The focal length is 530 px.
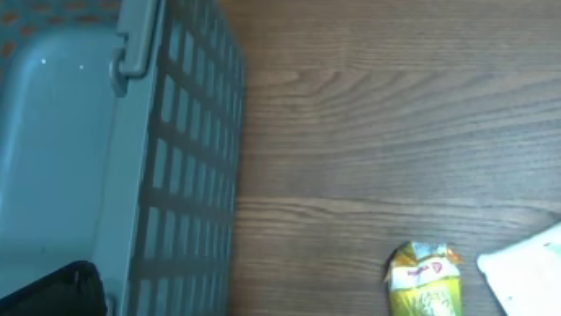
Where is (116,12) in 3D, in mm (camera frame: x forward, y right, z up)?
(515, -151, 137)

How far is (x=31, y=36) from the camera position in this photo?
54.2cm

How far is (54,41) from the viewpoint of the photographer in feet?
1.799

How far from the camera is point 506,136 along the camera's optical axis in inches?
18.10

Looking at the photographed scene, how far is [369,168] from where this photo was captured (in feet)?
1.591

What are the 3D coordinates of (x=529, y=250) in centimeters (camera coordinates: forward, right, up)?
(43.1, 21.1, -8.0)

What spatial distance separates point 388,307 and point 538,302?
125 millimetres

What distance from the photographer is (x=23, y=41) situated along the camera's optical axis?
0.540 metres

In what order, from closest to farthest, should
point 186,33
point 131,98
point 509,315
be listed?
point 131,98 → point 186,33 → point 509,315

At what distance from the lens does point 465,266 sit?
0.449m

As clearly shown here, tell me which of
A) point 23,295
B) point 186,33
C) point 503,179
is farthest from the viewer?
point 503,179

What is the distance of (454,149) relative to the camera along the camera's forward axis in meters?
0.470

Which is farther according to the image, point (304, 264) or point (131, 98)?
point (304, 264)

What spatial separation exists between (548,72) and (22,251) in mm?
504

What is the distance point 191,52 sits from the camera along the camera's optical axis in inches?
13.30

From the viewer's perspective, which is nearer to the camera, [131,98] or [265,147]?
[131,98]

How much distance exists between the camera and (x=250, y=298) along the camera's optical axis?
1.609 feet

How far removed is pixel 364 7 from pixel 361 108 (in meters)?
0.106

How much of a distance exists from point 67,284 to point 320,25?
0.464 metres

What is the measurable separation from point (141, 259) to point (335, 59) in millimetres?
306

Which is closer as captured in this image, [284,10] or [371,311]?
[371,311]

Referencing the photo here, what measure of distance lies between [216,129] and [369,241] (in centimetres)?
17.2

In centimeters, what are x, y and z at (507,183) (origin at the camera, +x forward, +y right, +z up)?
(45.2, 20.3, -2.4)
